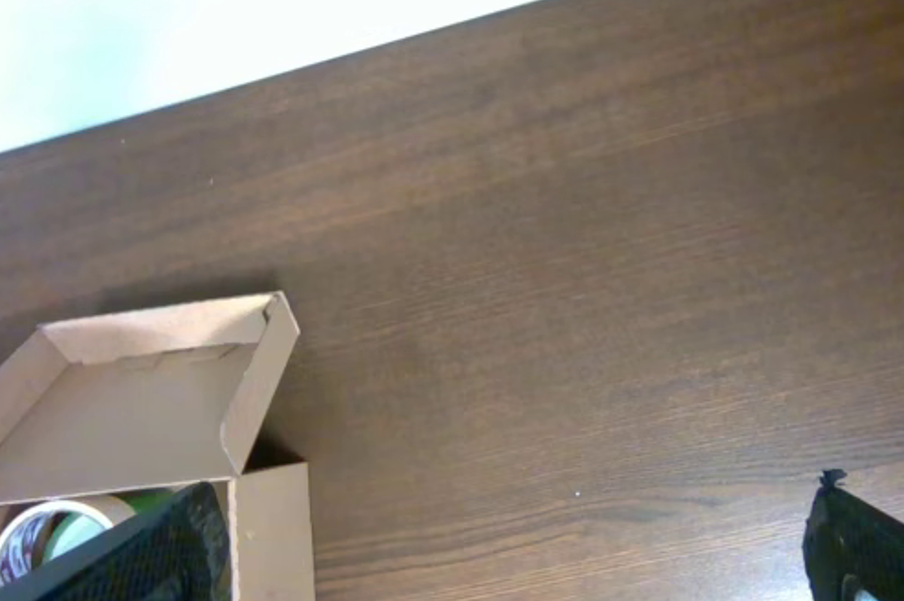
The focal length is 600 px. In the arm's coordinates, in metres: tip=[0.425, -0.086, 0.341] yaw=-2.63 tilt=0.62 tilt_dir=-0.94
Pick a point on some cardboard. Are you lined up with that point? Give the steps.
Cardboard: pixel (121, 407)
Where the gripper would land, going straight down: (559, 432)
Error right in the image ≈ -0.316 m
Error up in the image ≈ 0.016 m
Image right, in the arm's axes = (cos(yaw), sin(yaw)) = (cos(-2.63), sin(-2.63)) = (-0.872, -0.490)
Image up, in the arm's axes = (-sin(yaw), cos(yaw)) = (0.490, -0.872)
Move = error right × image right + error up × image up = -0.316 × (-0.872, -0.490) + 0.016 × (0.490, -0.872) = (0.283, 0.141) m
Target = tip + move = (0.425, -0.086) + (0.283, 0.141) = (0.708, 0.055) m
Distance to move = √(0.283² + 0.141²) = 0.316 m
Lined up (within 0.02 m)? 0.316 ≥ 0.02, so no
